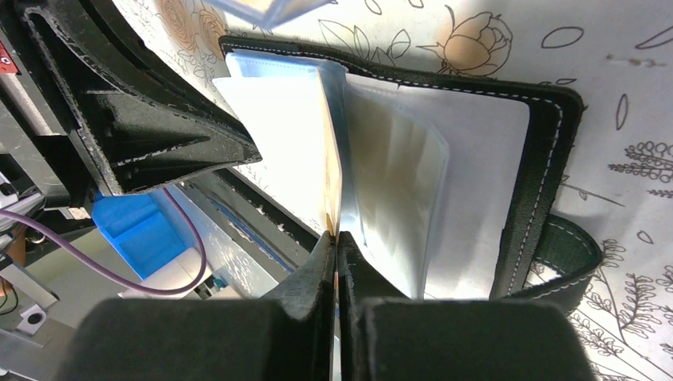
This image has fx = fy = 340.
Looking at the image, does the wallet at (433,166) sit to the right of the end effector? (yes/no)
Yes
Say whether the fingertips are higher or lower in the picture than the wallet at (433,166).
The fingertips are lower in the picture.
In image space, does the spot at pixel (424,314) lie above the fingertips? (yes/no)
No.
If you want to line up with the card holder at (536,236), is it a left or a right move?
In the photo, the card holder at (536,236) is found to the right of the gripper.
